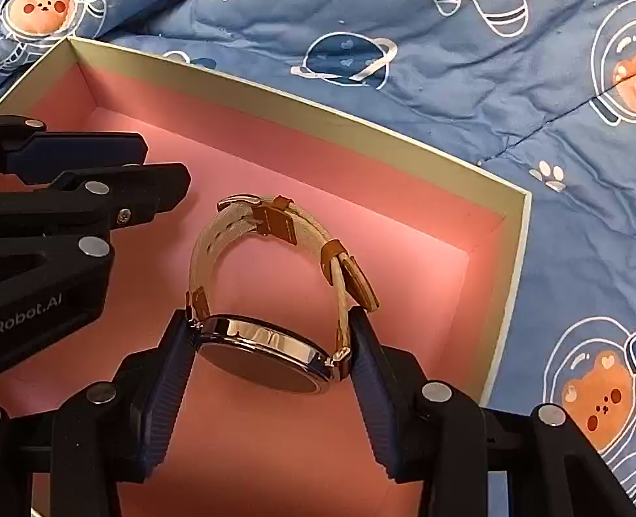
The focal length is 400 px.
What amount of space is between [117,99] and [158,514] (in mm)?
179

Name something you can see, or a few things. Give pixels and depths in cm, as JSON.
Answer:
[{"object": "wristwatch", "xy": [264, 351], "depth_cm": 9.9}, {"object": "blue quilt", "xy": [468, 67], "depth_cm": 17.4}]

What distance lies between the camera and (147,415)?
0.072m

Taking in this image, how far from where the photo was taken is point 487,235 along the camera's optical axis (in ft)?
0.470

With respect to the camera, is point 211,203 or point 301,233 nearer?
point 301,233

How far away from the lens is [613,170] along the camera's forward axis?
0.550 feet

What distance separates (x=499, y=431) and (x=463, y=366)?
46mm

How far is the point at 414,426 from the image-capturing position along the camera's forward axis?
0.074 metres

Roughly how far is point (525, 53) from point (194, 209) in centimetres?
17.2

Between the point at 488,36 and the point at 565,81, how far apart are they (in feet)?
0.151

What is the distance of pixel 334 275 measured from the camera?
11.9 centimetres

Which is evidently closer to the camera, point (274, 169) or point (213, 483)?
point (213, 483)

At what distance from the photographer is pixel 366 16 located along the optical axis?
0.169 m

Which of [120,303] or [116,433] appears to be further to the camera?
[120,303]

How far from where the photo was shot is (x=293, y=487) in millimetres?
124

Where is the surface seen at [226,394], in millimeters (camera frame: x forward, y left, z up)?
(134, 31, -49)

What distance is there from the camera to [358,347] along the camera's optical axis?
0.103 m

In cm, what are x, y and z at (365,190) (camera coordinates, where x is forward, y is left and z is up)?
(15.3, -1.8, 2.6)
